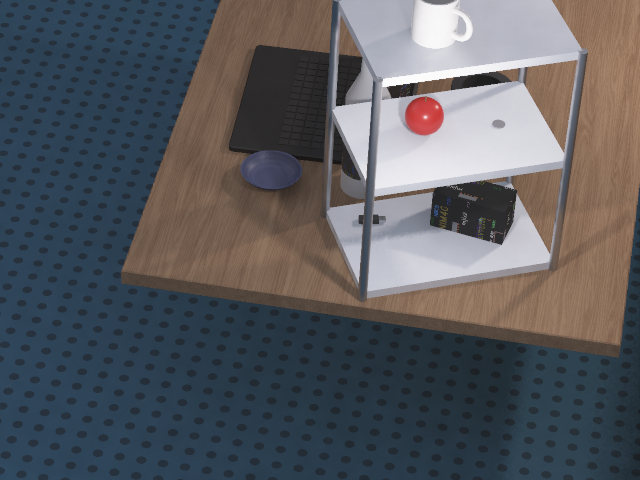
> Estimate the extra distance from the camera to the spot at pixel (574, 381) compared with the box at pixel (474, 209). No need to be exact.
approx. 0.7 m
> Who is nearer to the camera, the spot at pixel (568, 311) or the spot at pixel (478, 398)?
the spot at pixel (568, 311)
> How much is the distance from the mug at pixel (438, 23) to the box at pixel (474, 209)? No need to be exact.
approx. 0.4 m
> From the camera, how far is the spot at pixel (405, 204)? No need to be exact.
approx. 4.0 m
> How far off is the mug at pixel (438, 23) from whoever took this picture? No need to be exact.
approx. 3.6 m
